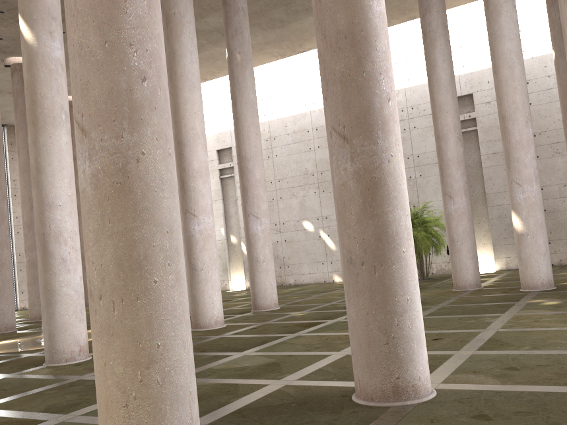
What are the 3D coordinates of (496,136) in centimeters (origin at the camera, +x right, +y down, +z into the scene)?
(860, -308, 2376)

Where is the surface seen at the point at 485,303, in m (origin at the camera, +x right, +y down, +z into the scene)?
(4.61, 2.09, 13.43)

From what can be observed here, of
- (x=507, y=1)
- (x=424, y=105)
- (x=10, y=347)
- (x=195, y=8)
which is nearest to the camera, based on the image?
(x=10, y=347)

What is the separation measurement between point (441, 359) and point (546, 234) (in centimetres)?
885

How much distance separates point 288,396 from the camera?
666 centimetres

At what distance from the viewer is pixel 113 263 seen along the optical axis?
4.46 m

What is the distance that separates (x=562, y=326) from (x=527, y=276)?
6.05m

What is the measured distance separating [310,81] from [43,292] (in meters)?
19.6

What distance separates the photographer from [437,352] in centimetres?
833

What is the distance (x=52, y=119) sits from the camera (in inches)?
440

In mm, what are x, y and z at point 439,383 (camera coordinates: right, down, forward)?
(1740, 1914, 6560)

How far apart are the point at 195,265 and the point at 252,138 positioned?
511cm

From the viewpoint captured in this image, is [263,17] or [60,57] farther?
[263,17]

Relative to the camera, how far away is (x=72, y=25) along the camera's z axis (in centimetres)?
468

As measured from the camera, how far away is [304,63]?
2836cm

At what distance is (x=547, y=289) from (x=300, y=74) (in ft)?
55.3

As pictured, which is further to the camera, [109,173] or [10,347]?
[10,347]

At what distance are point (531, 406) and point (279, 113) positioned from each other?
80.2 feet

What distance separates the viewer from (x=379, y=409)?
19.0 ft

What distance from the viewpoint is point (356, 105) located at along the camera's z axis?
20.0ft

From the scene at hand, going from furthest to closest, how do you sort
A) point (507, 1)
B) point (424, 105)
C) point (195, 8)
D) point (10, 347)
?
point (424, 105)
point (195, 8)
point (507, 1)
point (10, 347)

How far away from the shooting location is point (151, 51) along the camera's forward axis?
4749 millimetres
